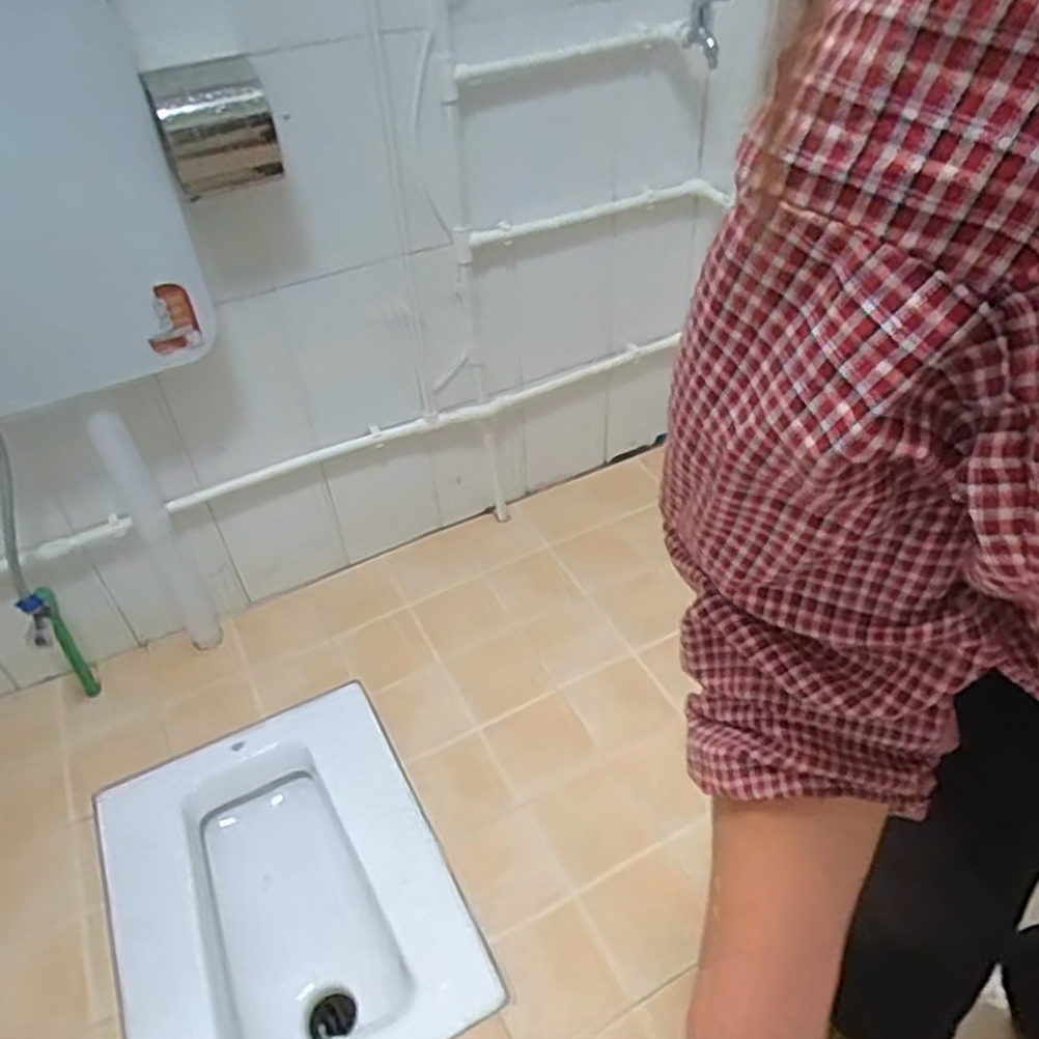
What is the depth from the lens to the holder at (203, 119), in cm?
95.9
